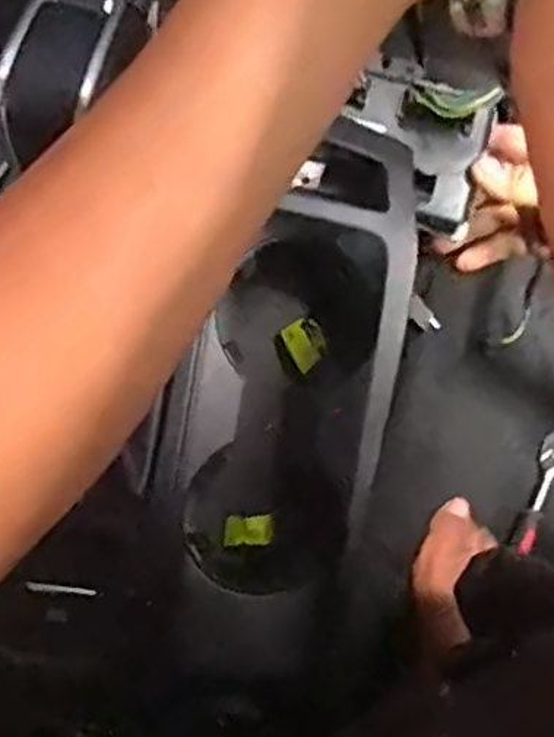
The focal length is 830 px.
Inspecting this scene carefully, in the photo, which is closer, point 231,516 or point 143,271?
point 143,271

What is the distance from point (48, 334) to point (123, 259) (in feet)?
0.111

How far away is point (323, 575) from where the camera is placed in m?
0.463

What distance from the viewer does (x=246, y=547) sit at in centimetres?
50.8

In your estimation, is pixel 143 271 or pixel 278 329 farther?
pixel 278 329

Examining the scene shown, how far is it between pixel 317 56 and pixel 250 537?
303mm

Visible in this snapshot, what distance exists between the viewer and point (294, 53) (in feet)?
0.911

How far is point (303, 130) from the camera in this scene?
0.292 m

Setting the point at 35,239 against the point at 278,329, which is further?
the point at 278,329

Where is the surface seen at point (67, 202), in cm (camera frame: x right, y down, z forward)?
(-6.7, -5.2, 26.9)

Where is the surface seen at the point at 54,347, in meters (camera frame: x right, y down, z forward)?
(-0.071, -0.006, 0.264)

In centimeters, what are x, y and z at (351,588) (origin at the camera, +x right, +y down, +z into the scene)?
(4.2, 12.5, 45.8)

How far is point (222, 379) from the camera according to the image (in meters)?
0.448

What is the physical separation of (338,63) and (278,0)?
0.029 m

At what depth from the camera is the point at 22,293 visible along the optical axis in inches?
10.39

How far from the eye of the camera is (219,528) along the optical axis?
0.512 meters

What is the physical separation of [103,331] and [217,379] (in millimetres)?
180

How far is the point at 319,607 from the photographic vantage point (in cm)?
45.8

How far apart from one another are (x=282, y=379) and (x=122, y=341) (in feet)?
0.811

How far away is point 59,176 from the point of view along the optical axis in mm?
271

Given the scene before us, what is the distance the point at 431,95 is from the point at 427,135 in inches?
0.94
